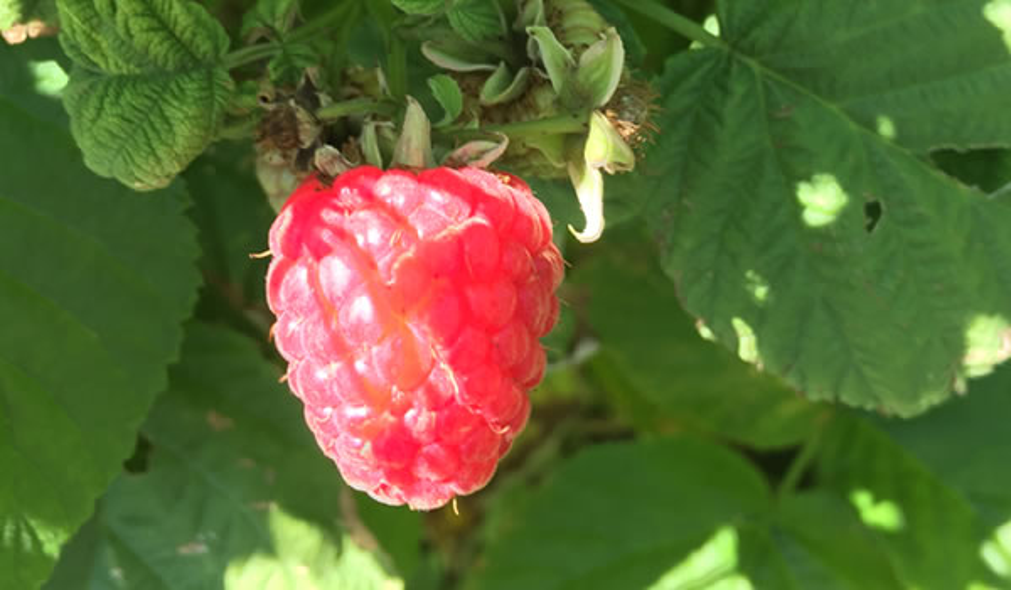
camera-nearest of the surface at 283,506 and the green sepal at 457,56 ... green sepal at 457,56
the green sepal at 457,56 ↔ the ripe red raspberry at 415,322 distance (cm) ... 2.8
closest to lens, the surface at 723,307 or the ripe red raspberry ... ripe red raspberry
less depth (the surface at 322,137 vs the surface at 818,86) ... surface at 322,137
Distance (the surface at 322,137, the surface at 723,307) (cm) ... 4.3
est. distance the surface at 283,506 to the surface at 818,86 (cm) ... 6.6
